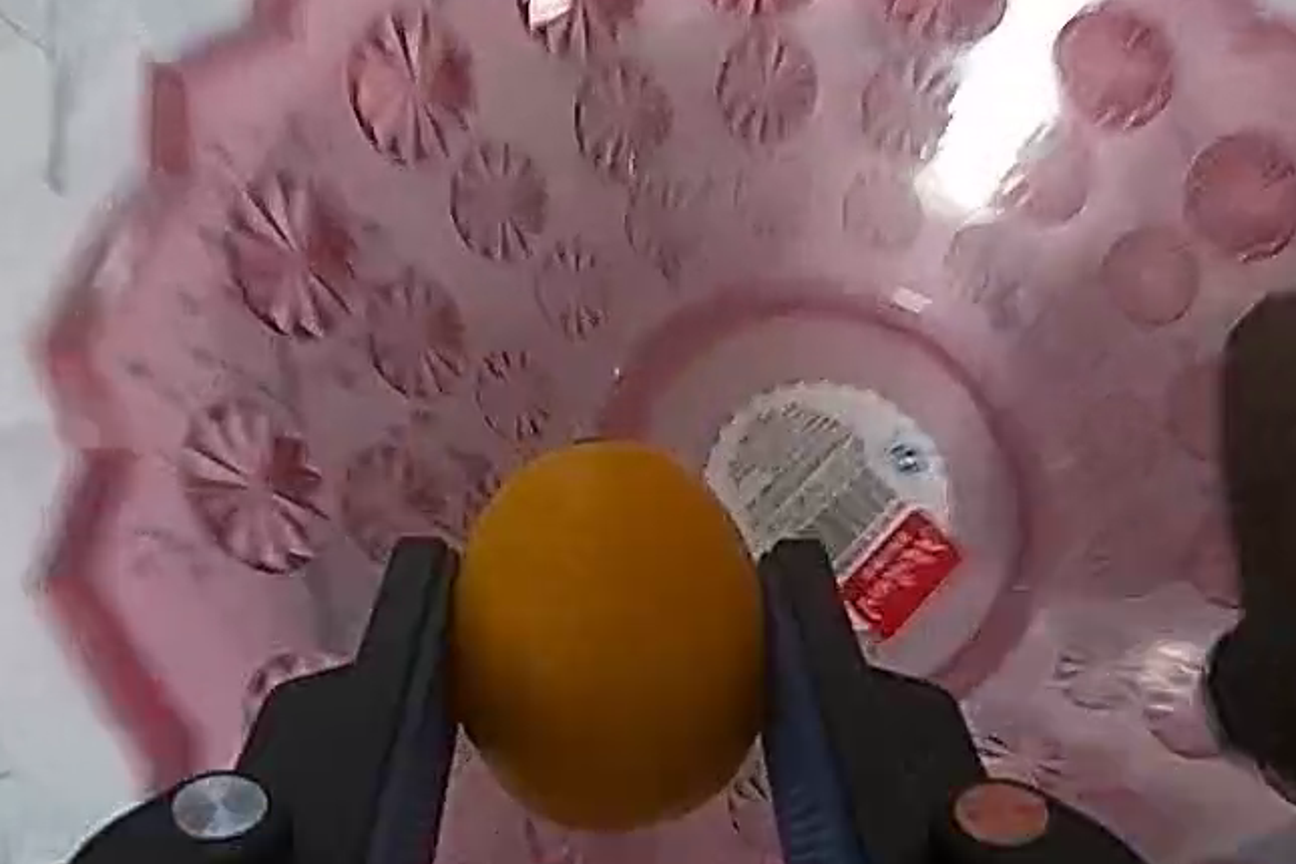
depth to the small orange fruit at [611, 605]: 104 millimetres.
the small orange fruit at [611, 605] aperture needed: 28 millimetres.
